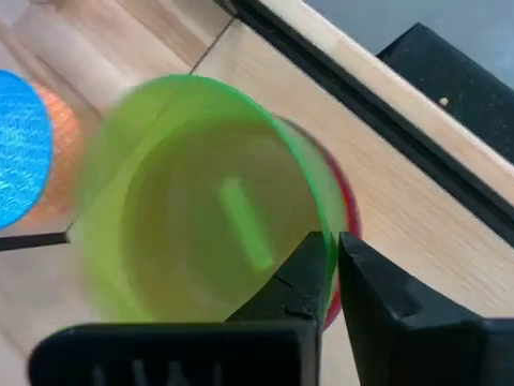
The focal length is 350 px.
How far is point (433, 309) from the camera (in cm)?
6.2
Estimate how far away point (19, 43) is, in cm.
32.3
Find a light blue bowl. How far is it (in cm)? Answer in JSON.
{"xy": [8, 122], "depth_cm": 25.9}
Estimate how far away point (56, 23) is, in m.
0.314
